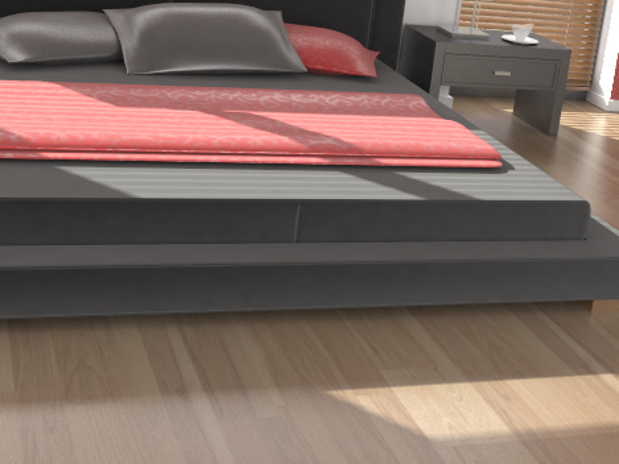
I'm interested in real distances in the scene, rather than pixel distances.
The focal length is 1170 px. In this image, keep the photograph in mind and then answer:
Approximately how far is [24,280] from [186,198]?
47 cm

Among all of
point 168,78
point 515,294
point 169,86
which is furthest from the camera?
point 168,78

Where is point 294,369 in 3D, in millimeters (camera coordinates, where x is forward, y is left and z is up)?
(2959, 34, -341)

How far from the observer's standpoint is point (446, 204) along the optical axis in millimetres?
3369

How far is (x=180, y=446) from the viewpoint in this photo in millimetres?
2573

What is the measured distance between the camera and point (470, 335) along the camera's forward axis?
10.7ft

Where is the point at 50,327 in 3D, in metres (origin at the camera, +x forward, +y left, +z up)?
(3.06, 0.65, -0.24)

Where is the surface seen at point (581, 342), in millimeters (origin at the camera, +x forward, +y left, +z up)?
(3280, -767, -313)

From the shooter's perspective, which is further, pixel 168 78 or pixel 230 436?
pixel 168 78

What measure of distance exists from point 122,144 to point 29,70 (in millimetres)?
1062

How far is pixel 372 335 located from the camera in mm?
3190

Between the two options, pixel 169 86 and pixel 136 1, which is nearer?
pixel 169 86

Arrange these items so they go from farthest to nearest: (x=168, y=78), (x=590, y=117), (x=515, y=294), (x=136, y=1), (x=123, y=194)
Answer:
(x=590, y=117), (x=136, y=1), (x=168, y=78), (x=515, y=294), (x=123, y=194)

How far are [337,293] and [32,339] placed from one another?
785 mm

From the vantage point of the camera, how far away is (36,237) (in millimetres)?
3062

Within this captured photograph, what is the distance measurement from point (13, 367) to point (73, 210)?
1.44 ft

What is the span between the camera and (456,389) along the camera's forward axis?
2935 mm

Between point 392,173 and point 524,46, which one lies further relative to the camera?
point 524,46

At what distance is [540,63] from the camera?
17.7 feet

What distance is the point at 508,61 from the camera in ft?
17.5

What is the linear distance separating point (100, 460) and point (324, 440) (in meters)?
0.48

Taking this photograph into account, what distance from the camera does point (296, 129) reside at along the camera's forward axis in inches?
147

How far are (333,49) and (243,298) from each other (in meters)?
1.93
